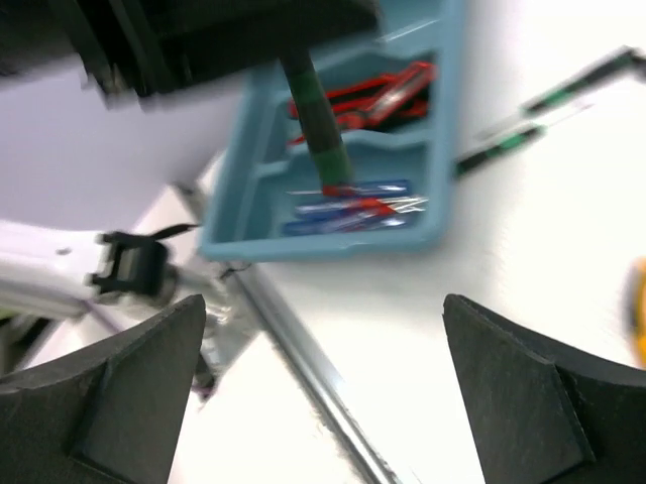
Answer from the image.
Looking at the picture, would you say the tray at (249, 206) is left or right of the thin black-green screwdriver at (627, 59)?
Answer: left
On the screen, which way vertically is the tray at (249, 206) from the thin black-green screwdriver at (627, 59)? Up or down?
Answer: down
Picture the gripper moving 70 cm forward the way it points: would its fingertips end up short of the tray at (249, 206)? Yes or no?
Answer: no
